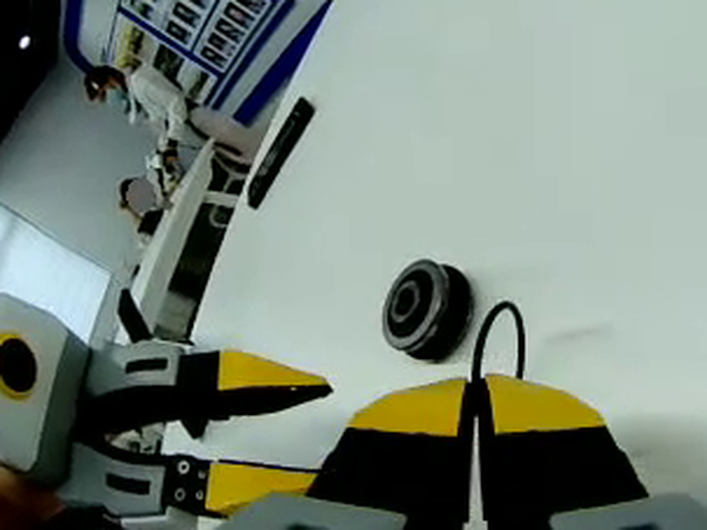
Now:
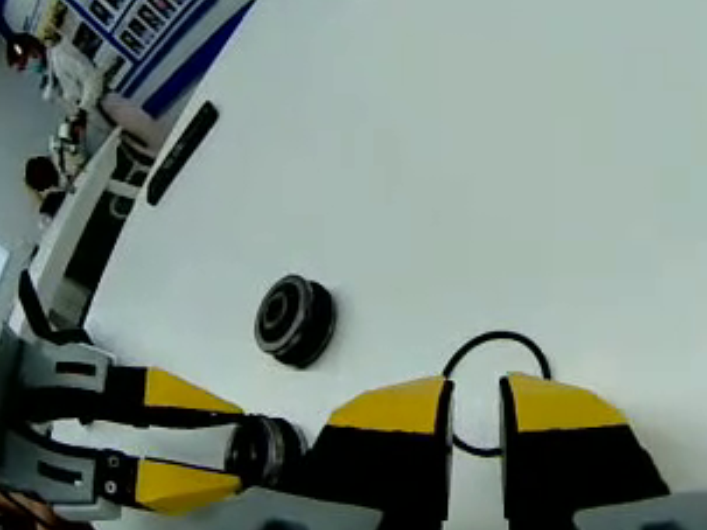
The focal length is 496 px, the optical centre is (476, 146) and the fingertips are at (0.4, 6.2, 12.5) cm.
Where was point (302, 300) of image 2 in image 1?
[436, 287]
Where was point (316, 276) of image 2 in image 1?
[447, 260]
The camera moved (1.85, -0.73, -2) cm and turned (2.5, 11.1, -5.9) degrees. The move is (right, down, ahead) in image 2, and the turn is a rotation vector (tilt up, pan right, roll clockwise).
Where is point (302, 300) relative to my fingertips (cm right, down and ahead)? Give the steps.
Same point in image 1: (436, 287)
Lens distortion: too large to triangulate
Depth ≈ 20.5 cm
Right of the camera ≈ -7.8 cm
Down from the camera ≈ 6.9 cm
From the fingertips = (right, down, depth) − fingertips = (-7.8, 6.9, 20.5) − (0.4, 6.2, 12.5) = (-8.2, 0.7, 8.0) cm
Between the fingers? no
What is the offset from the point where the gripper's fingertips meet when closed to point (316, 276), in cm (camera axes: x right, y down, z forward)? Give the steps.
Same point in image 1: (447, 260)
Lens distortion: too large to triangulate
Depth ≈ 24.1 cm
Right of the camera ≈ -8.3 cm
Down from the camera ≈ 6.7 cm
From the fingertips = (right, down, depth) − fingertips = (-8.3, 6.7, 24.1) − (0.4, 6.2, 12.5) = (-8.7, 0.5, 11.6) cm
Between the fingers? no
